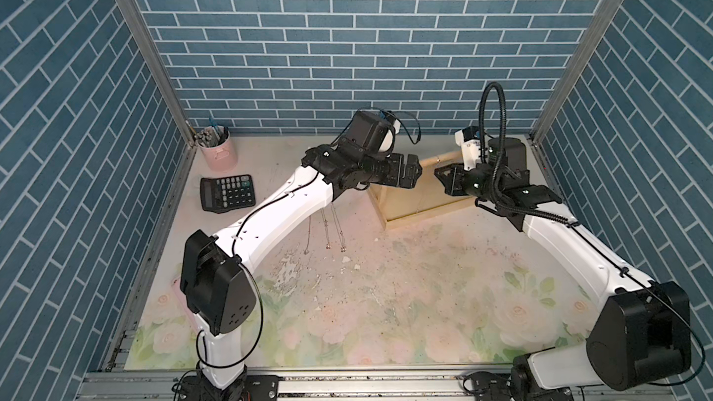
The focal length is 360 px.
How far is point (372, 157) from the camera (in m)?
0.676
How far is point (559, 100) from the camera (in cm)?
114.6
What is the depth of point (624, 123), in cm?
88.0
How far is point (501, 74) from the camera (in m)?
1.081
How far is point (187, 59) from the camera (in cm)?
104.1
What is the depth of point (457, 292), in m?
0.898
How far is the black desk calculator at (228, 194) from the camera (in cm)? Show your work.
Edges: (201, 196), (254, 191)
Actual size ≈ 15.0 cm
Size in the image = √((254 − 201)² + (196 − 191)²) = 53 px
Depth = focal length × actual size / size in the image = 360 × 15.0 / 53 = 101.9 cm
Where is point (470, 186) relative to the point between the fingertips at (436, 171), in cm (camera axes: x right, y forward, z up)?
4.2, -11.5, -2.9
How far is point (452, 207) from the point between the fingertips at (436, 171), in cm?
21.3
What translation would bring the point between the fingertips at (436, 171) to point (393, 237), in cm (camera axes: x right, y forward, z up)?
-8.5, 14.2, -18.2
